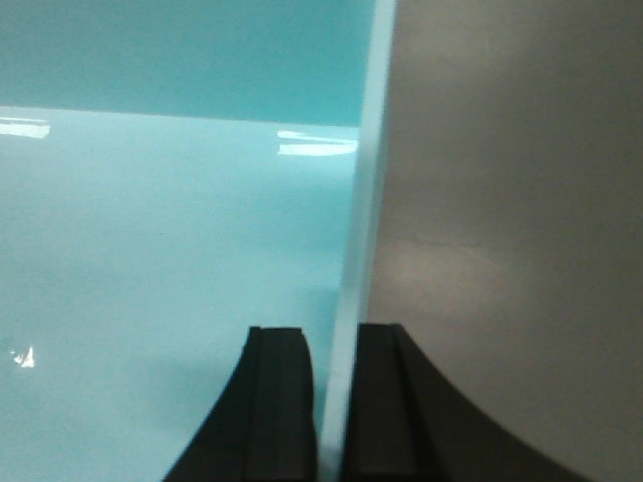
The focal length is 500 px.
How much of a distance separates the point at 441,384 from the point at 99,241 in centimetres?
16.6

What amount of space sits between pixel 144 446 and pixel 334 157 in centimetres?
13.9

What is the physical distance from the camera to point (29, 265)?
215 millimetres

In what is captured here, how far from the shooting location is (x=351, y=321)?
0.105m

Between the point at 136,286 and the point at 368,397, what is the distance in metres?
0.143

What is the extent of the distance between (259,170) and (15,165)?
111 millimetres

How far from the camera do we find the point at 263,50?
180 millimetres

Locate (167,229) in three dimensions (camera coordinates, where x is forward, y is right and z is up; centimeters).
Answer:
(20.8, -6.4, 0.5)

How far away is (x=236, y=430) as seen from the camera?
0.079m

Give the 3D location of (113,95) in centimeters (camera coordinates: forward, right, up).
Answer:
(21.9, -9.1, 6.4)

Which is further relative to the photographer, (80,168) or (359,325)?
(80,168)

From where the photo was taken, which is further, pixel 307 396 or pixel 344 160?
pixel 344 160

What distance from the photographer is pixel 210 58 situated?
191 mm

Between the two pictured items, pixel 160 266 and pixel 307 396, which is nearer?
pixel 307 396

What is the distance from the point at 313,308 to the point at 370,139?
115 mm

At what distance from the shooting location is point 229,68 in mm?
196

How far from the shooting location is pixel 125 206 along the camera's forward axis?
211 millimetres

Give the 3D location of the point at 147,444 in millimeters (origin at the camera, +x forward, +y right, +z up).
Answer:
(202, -68, -80)

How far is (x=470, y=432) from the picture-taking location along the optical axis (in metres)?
0.074

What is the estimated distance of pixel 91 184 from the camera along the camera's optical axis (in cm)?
21.6
